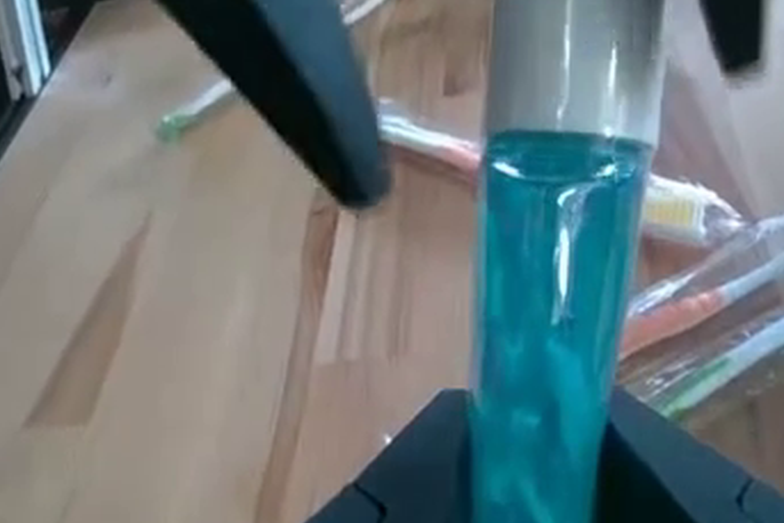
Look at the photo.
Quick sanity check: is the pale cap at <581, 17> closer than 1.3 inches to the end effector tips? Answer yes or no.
no
